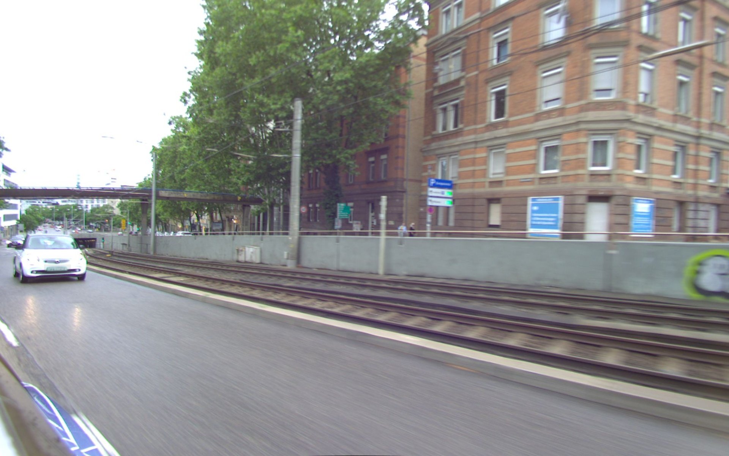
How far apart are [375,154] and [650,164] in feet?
64.0

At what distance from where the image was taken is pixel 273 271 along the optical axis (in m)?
16.8

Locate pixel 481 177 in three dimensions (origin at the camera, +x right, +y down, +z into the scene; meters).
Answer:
(7.71, -2.99, 23.81)

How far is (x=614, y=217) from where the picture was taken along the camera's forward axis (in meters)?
18.3

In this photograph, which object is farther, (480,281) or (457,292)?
(480,281)

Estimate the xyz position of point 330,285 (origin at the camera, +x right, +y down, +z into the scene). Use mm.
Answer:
(-885, 1778, 11844)

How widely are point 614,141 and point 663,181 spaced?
13.3ft

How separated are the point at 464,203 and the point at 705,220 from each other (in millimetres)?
12811

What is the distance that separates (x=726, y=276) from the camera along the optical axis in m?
8.20

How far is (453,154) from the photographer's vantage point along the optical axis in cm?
2570

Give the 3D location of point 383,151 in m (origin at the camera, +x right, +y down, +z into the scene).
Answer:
(2.11, -6.15, 31.99)

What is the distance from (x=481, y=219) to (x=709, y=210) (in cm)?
1219

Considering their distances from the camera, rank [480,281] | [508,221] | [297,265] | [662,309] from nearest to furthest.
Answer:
[662,309], [480,281], [297,265], [508,221]

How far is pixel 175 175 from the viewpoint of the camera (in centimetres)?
6005

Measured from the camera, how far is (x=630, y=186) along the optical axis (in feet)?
60.7

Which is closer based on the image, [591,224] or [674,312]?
[674,312]

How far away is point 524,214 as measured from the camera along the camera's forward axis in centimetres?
2120

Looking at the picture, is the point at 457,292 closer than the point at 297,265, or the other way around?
the point at 457,292

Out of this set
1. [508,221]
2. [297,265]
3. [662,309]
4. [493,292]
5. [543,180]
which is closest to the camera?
[662,309]

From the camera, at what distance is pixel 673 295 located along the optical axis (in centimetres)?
877

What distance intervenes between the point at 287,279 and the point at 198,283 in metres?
3.44

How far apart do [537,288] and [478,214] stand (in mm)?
13944

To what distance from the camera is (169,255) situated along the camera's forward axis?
33.3m
